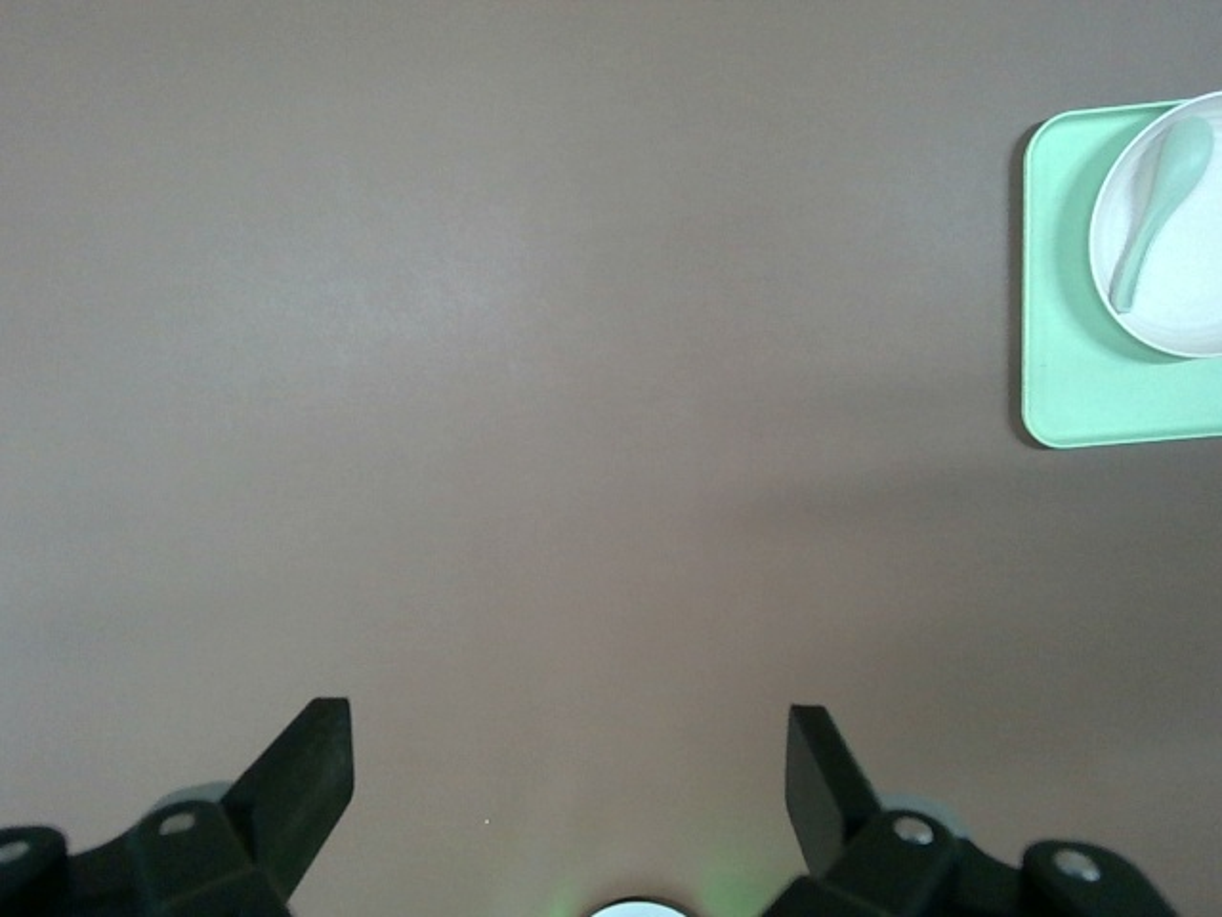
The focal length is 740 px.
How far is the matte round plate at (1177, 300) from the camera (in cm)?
56.2
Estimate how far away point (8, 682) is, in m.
0.693
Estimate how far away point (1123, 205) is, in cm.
58.0
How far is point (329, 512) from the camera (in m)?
0.655
